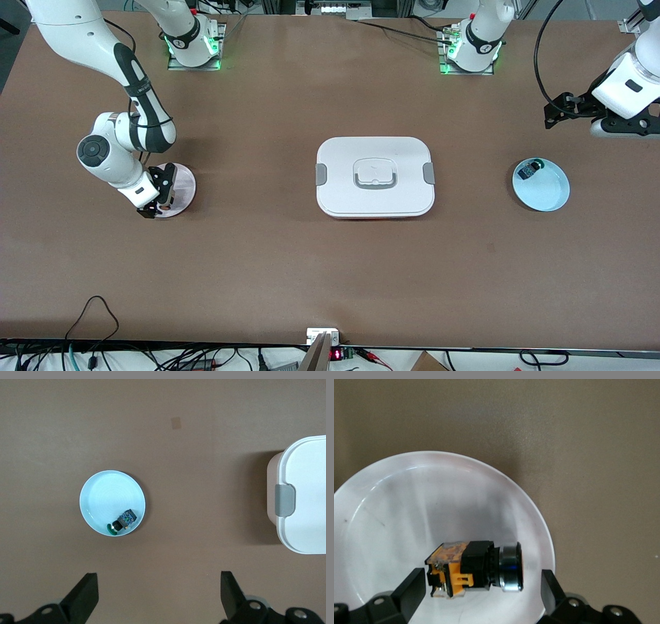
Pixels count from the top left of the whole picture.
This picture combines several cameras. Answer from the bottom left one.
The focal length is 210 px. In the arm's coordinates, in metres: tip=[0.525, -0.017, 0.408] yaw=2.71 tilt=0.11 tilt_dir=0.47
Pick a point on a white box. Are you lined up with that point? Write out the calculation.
White box: pixel (315, 500)
Where the gripper would land: (180, 493)
Offset right in the picture ≈ 0.272 m
Offset up in the picture ≈ 0.007 m, after correcting for the viewing angle (in raw pixels, the point is below the landing spot)
Picture right, in the arm's axes = (cos(yaw), sin(yaw)) = (cos(2.71), sin(2.71)) = (-0.908, 0.418)
Picture up, in the arm's axes = (-sin(yaw), cos(yaw)) = (-0.418, -0.908)
Move = offset right × picture right + offset up × picture up = 0.272 × (-0.908, 0.418) + 0.007 × (-0.418, -0.908) = (-0.250, 0.107) m
New position = tip + move = (0.525, -0.017) + (-0.250, 0.107) = (0.275, 0.090) m
Length of the move = √((-0.250)² + 0.107²) = 0.272 m
Lined up (within 0.02 m)? 0.272 ≥ 0.02, so no
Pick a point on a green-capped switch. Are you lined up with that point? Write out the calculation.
Green-capped switch: pixel (123, 522)
Where the gripper would land: (180, 493)
Offset right in the picture ≈ -0.154 m
Offset up in the picture ≈ -0.073 m
Picture right, in the arm's axes = (cos(yaw), sin(yaw)) = (cos(2.71), sin(2.71)) = (-0.908, 0.418)
Picture up, in the arm's axes = (-sin(yaw), cos(yaw)) = (-0.418, -0.908)
Move = offset right × picture right + offset up × picture up = -0.154 × (-0.908, 0.418) + (-0.073) × (-0.418, -0.908) = (0.170, 0.002) m
New position = tip + move = (0.525, -0.017) + (0.170, 0.002) = (0.695, -0.015) m
Length of the move = √(0.170² + 0.002²) = 0.170 m
Lined up (within 0.02 m)? 0.170 ≥ 0.02, so no
